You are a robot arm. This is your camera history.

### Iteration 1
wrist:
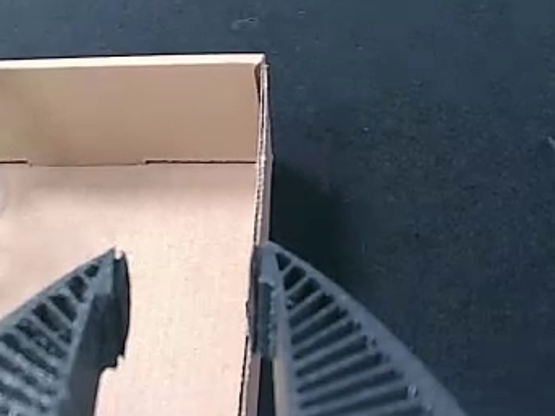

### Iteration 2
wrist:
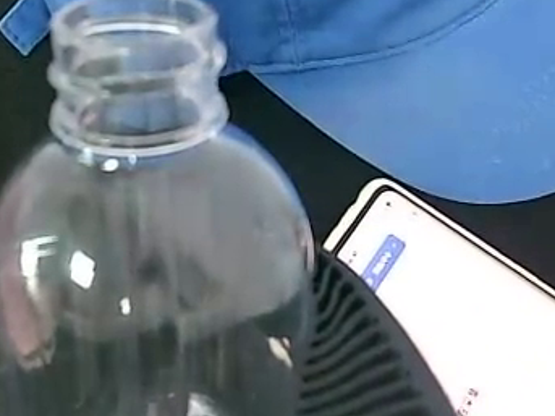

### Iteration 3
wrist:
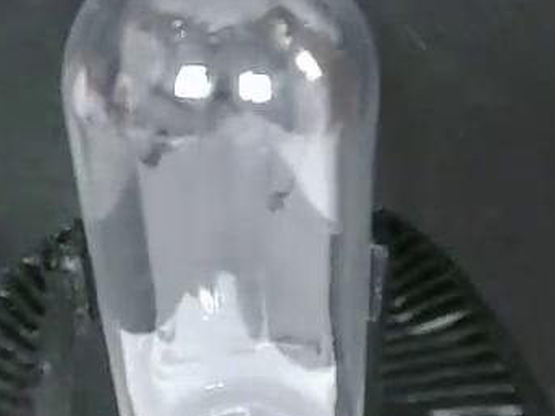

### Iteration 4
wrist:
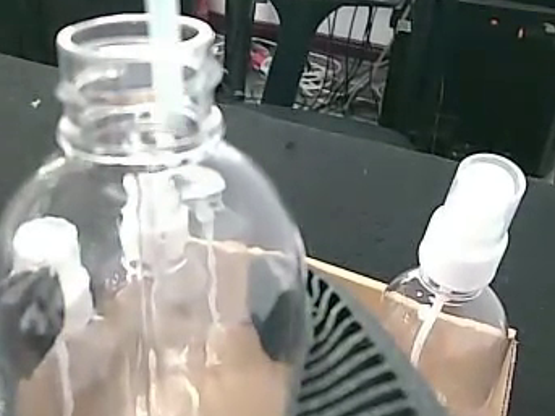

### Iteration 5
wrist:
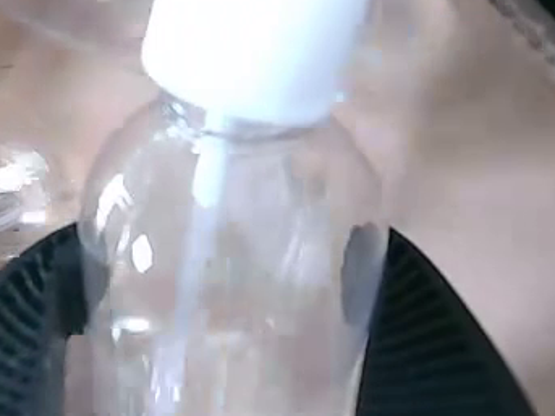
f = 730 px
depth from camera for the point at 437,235 About 14.7cm.
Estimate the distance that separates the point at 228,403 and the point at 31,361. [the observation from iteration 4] About 2.8cm.
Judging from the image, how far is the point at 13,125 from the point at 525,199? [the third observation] About 9.1cm.
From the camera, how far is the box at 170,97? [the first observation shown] About 30.3cm.
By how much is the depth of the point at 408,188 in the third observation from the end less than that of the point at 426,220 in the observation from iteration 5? 2.0cm.
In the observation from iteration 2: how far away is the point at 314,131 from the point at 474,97 About 6.7cm.
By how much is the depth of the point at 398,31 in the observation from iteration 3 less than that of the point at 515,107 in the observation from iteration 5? 2.1cm.
